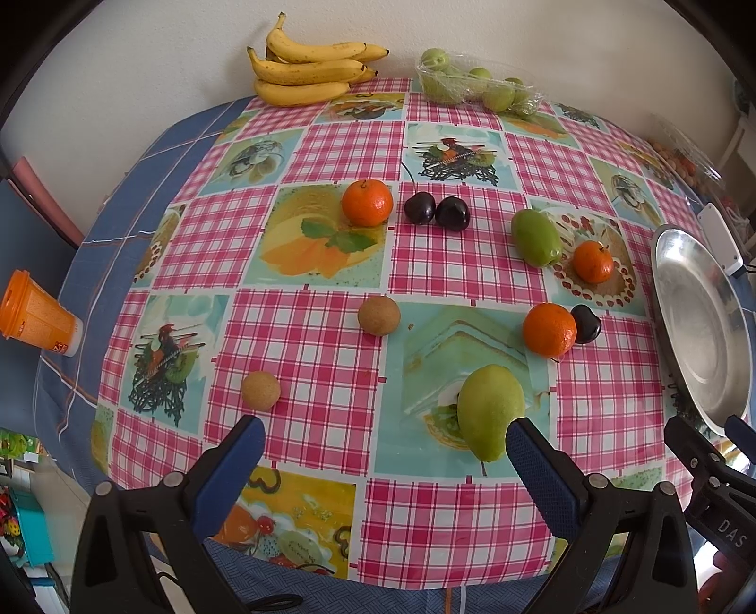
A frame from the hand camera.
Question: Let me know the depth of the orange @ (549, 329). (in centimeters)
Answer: Depth: 15.7 cm.

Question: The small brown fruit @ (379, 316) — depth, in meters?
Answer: It's 0.178 m away.

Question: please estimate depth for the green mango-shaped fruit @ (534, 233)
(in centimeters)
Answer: Estimated at 18.3 cm.

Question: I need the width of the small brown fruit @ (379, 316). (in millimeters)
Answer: Around 26 mm across.

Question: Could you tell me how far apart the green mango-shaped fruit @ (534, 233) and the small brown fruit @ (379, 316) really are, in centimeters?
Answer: ~13.0 cm

